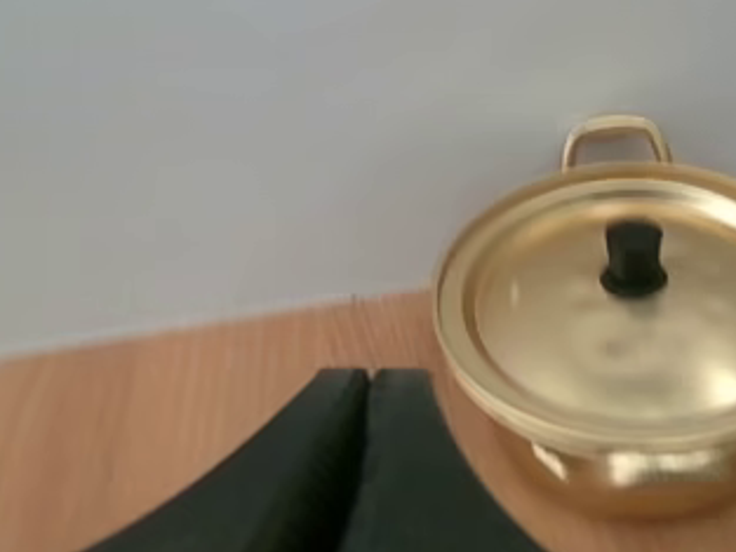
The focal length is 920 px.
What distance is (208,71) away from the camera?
0.420 m

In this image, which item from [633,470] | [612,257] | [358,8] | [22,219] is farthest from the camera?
[22,219]

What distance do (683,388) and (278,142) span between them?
22.2 centimetres

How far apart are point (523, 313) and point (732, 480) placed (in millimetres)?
105

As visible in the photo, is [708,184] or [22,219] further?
[22,219]

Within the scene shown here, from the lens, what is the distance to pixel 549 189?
1.436ft

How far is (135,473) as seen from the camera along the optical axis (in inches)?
17.83

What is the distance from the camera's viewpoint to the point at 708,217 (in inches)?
16.11

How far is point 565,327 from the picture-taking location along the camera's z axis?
370 mm

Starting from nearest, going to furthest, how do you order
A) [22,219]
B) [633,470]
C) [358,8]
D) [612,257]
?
[633,470] → [612,257] → [358,8] → [22,219]

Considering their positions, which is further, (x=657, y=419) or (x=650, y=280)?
(x=650, y=280)

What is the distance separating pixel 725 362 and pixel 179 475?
25.3cm

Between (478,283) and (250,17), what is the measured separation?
0.508 ft

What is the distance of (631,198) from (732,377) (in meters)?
0.119

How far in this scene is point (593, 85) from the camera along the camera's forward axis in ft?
1.418

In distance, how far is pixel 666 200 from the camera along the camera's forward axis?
16.57 inches

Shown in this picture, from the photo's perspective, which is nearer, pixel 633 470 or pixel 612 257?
pixel 633 470

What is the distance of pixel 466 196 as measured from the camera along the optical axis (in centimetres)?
47.1

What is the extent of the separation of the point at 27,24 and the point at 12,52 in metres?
0.016

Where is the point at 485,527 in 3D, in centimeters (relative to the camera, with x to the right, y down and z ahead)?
(1.0, 2.1, 8.0)

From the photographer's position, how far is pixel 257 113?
43.5 centimetres

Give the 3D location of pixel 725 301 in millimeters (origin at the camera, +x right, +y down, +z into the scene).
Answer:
(145, 11, 362)

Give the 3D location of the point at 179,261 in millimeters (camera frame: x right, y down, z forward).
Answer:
(-96, -9, 491)
